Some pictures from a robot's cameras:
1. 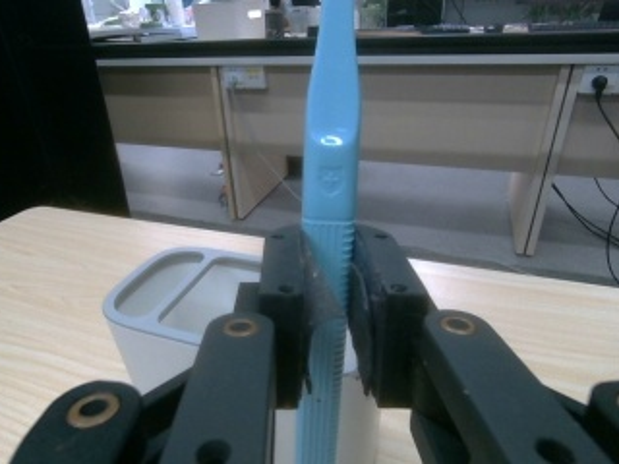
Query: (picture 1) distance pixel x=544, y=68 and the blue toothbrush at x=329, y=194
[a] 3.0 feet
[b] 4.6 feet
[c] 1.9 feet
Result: b
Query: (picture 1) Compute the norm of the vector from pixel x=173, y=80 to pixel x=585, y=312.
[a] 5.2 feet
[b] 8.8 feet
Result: a
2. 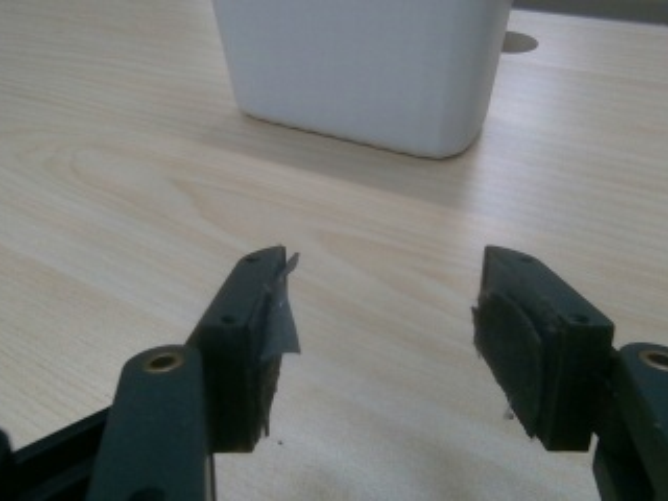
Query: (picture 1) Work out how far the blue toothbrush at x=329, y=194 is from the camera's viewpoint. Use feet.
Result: 0.3 feet
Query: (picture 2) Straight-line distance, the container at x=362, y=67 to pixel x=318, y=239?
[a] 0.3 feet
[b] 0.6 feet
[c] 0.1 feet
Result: a
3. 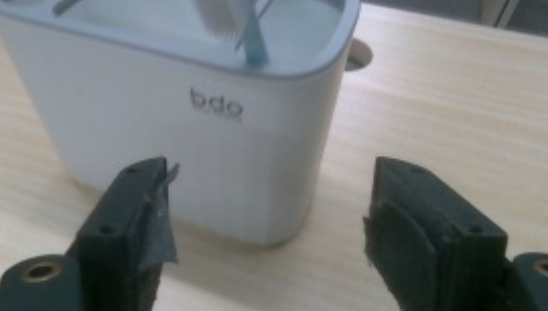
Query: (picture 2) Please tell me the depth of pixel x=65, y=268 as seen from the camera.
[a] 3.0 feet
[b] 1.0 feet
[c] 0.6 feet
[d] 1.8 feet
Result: c
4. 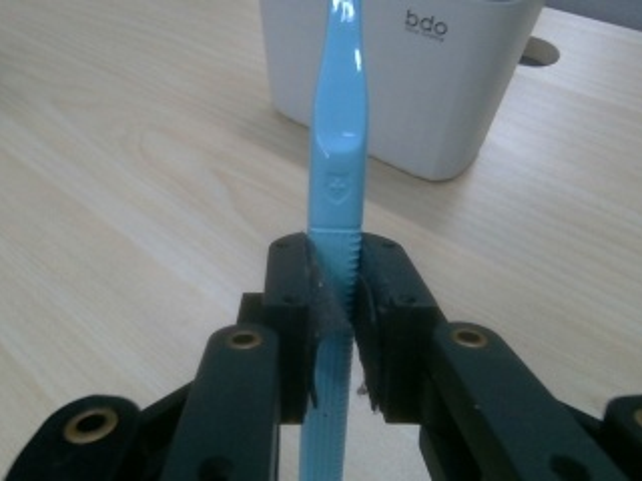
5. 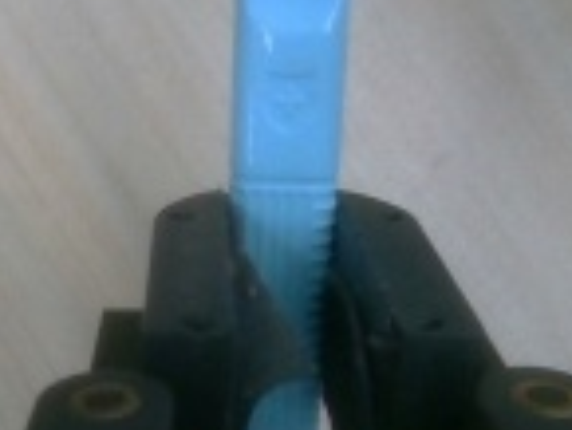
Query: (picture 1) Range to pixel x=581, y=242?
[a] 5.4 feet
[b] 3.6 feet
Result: a
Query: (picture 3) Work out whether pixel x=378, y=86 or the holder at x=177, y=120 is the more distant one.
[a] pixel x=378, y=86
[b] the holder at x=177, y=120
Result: a
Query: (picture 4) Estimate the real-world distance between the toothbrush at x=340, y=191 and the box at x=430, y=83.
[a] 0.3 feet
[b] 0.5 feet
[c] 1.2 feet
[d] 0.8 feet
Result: b
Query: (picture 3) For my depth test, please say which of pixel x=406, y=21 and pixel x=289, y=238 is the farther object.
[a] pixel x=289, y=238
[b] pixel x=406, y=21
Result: b
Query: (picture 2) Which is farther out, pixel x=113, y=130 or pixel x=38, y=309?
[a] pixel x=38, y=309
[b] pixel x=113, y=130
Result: b
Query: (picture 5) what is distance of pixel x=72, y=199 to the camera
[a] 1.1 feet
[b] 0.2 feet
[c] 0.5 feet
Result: c
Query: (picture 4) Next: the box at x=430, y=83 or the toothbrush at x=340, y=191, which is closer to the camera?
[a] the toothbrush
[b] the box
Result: a
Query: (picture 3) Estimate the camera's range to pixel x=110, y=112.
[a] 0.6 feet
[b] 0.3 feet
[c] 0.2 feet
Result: a
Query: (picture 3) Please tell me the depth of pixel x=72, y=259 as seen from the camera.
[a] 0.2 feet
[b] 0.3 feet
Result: a
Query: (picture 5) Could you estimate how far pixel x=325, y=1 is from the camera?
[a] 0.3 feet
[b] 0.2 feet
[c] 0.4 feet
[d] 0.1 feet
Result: a
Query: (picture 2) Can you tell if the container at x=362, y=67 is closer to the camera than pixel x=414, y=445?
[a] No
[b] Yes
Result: a
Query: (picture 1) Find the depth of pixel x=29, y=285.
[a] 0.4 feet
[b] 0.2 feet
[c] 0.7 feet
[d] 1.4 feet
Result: d
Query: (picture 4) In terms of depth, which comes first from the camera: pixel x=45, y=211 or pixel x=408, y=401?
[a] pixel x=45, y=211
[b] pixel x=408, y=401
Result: b
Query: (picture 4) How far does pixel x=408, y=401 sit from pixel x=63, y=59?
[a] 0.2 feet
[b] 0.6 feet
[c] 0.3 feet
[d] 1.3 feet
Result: d
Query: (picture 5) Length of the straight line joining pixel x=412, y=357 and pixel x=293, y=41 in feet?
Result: 0.1 feet
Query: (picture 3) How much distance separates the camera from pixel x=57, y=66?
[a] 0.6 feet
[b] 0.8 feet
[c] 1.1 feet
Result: a
